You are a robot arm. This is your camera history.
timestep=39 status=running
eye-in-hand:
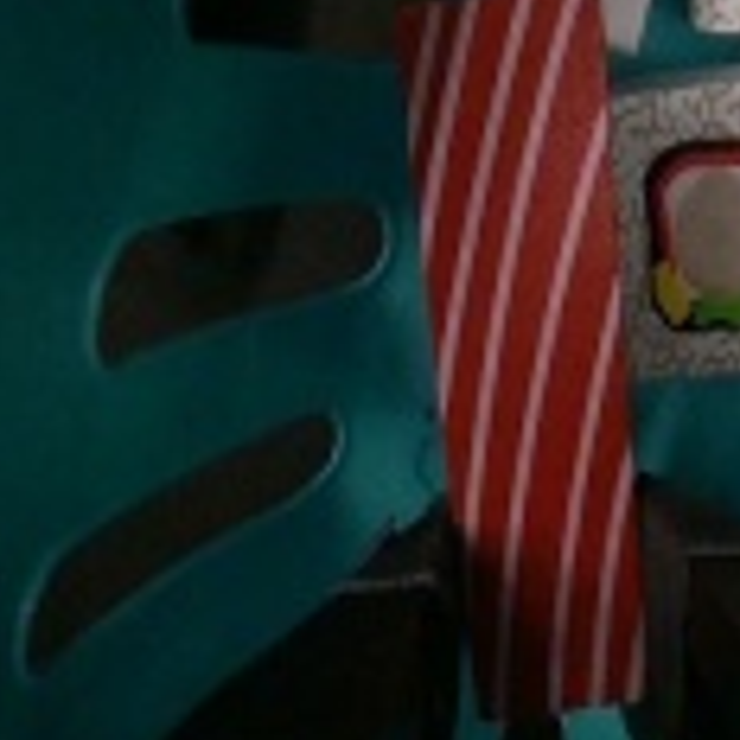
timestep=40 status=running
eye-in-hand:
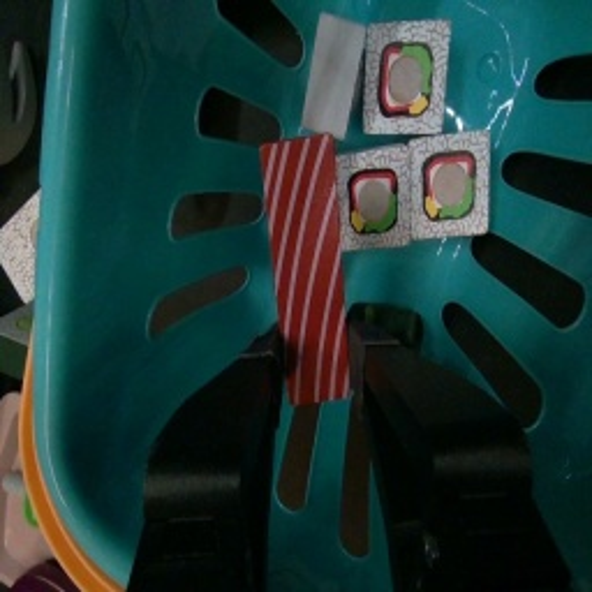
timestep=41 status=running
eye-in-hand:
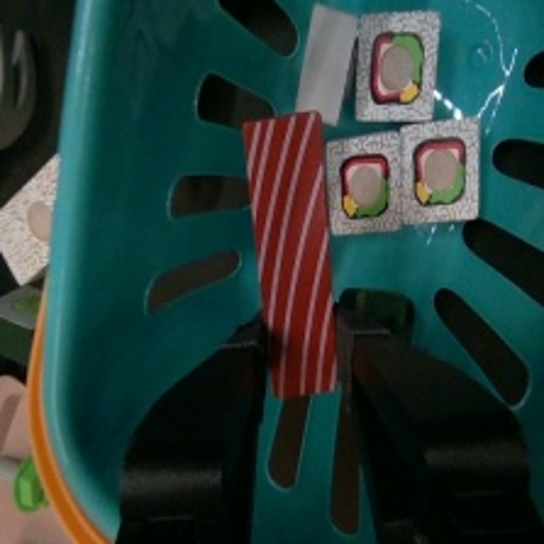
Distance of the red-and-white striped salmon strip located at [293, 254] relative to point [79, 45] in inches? 2.9 in
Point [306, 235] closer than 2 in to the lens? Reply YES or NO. NO
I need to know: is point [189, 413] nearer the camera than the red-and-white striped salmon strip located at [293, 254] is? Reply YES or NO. YES
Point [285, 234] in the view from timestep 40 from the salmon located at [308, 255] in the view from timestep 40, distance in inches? 0.4 in
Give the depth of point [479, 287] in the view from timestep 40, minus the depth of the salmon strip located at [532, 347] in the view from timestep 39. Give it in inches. 2.4 in
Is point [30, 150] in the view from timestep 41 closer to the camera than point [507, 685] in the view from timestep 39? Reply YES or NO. NO
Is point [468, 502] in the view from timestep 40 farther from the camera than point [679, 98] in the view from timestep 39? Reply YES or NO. NO
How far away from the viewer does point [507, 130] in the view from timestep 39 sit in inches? 4.8 in
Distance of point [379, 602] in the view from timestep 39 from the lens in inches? 4.3 in
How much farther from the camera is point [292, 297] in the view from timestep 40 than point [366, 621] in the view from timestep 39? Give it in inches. 0.9 in
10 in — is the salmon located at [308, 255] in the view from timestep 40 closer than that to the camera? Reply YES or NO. YES
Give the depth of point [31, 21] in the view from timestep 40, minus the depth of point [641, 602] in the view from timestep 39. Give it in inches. 3.3 in
